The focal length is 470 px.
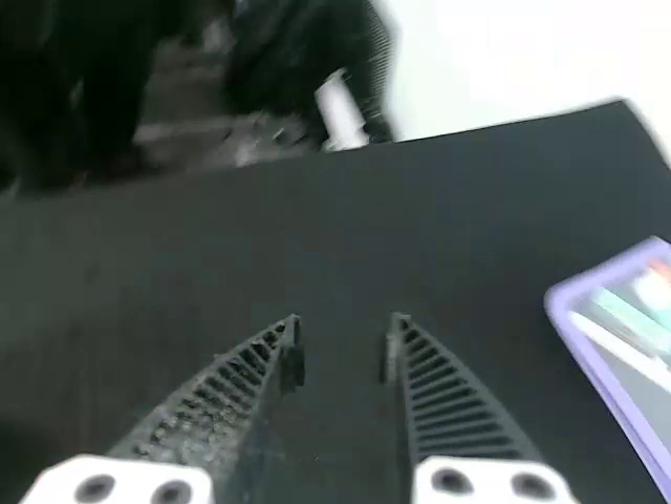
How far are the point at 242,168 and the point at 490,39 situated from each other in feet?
1.328

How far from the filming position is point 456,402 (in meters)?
0.095

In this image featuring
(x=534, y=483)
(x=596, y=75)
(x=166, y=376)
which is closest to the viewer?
(x=534, y=483)

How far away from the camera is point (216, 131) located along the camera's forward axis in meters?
1.042

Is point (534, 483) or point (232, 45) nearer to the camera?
point (534, 483)

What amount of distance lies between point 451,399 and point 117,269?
1.083 ft

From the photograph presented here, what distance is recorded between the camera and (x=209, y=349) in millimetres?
342

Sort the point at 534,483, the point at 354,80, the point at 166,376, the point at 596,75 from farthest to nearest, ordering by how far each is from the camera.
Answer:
the point at 354,80
the point at 596,75
the point at 166,376
the point at 534,483

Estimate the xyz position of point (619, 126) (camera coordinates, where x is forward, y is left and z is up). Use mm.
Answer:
(426, -258, 107)

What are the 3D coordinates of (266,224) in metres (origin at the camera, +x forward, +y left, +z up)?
(0.384, 0.051, 0.018)

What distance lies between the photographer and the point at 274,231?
381mm

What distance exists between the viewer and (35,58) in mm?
662

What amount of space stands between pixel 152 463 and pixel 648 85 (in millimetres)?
511

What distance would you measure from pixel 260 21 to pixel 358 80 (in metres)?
0.220

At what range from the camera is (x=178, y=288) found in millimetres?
361

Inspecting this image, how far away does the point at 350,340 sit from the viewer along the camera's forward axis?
345mm

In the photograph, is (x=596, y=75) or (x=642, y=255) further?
(x=596, y=75)

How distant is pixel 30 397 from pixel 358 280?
0.795 ft

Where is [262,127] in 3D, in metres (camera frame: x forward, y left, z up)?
(1.047, 0.147, 0.261)

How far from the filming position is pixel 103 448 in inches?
12.39

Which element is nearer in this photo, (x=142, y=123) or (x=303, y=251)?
(x=303, y=251)

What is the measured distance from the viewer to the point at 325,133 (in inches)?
38.20

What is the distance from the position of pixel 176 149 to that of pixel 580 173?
0.831 m
